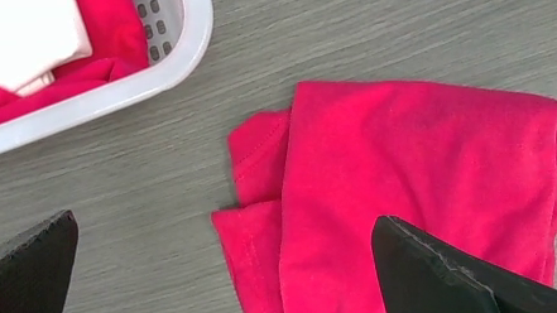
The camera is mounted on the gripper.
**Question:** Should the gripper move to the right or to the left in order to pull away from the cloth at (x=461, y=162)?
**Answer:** Left

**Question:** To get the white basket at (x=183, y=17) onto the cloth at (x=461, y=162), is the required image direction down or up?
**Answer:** Down

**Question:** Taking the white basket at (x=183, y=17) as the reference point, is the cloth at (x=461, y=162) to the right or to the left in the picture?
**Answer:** Right

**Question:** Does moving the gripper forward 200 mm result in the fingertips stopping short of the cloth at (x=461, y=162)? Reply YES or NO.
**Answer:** NO

